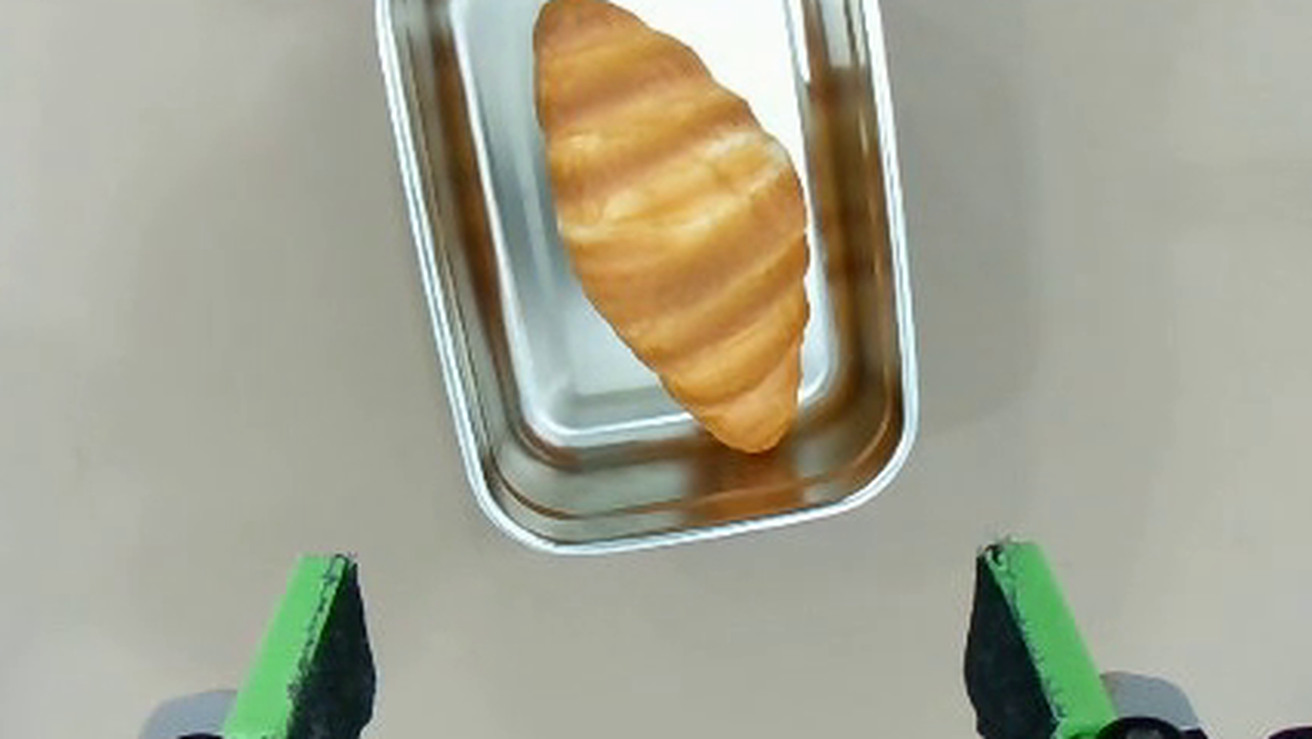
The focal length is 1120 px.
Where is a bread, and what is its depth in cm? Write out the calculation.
Location: (682, 217)
Edges: (533, 41), (799, 360)
Span in pixels = √((799 − 533)² + (360 − 41)²) = 415 px
True span ≈ 12.0 cm
Depth = focal length × true span / span in pixels = 1120 × 12.0 / 415 = 32.4 cm
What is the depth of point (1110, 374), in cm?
35.8
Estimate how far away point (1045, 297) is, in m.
0.350
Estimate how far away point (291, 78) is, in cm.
33.0
